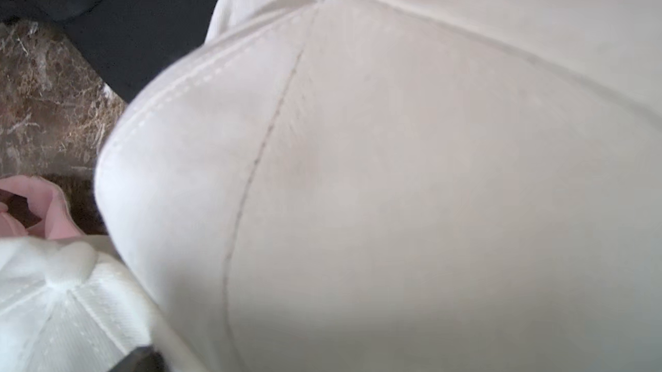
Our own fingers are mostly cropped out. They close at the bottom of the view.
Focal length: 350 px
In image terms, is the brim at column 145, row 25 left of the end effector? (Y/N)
Y
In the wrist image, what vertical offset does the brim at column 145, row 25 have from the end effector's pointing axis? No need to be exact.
Up 68 mm
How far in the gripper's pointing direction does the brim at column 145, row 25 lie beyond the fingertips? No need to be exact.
About 140 mm
